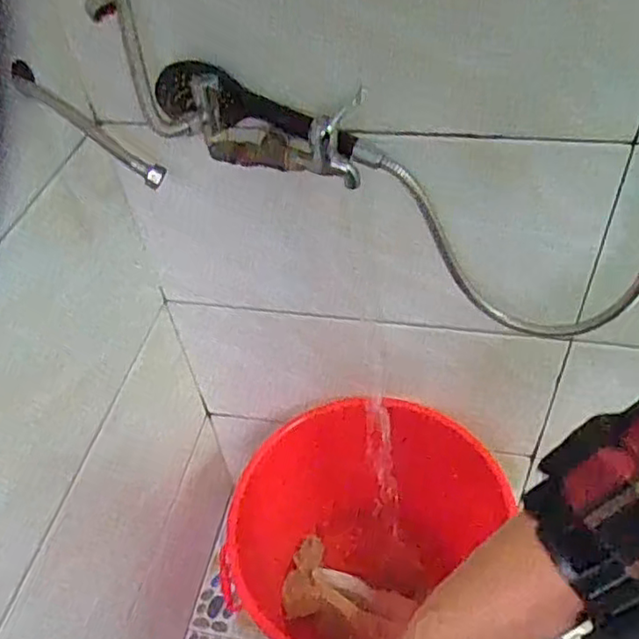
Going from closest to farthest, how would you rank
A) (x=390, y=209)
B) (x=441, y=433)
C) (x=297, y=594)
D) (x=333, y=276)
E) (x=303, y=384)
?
(x=390, y=209) → (x=333, y=276) → (x=441, y=433) → (x=303, y=384) → (x=297, y=594)

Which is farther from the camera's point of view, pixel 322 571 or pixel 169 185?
pixel 322 571

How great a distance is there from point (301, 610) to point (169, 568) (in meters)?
0.259

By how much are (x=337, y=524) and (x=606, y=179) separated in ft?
2.600

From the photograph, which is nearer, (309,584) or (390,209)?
(390,209)

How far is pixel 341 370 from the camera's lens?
102.3 centimetres

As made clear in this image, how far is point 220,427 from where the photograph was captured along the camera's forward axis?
1.209 m

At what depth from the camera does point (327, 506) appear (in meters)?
1.184

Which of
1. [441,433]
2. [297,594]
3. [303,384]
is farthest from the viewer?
[297,594]

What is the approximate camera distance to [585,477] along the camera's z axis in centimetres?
32.8

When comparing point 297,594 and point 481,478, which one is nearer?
point 481,478

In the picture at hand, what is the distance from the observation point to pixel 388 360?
98.1 cm

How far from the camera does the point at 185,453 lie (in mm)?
1199

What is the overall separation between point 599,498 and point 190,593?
1.067 meters

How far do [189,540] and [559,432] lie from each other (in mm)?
708

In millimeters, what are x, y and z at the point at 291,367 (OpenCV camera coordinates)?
(-45, 78, 1041)

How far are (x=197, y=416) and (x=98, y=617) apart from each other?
387 mm

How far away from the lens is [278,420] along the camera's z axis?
1159 mm

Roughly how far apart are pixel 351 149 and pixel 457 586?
17.64 inches

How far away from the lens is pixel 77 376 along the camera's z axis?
3.025ft

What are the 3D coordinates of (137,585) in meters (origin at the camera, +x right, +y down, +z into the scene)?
(-0.333, 0.488, 1.170)

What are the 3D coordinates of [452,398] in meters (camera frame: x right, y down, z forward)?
(0.213, 0.126, 1.025)

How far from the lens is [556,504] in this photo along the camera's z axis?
333 millimetres
